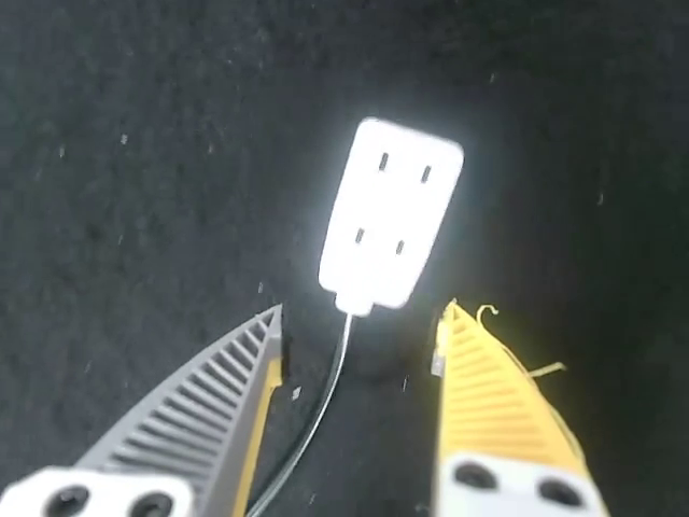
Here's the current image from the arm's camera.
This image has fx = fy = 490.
Work out how far the point at (423, 236) is from the camera's viewpoint. Measure in cm.
~15.0 centimetres
Is the outlet located at (390, 220) more distant from the camera than 8.1 centimetres? Return a boolean.
true
If you measured straight from the point at (284, 175) to the outlet located at (390, 220) with a ruler, what would you get? Measure in cm.
~3.7 centimetres
What's the camera depth reading for the point at (306, 231)? Measure in cm.
~16.0 centimetres
Measure how far the point at (554, 91) and the point at (146, 46) are from each other. Measure in cm.
~12.5 centimetres
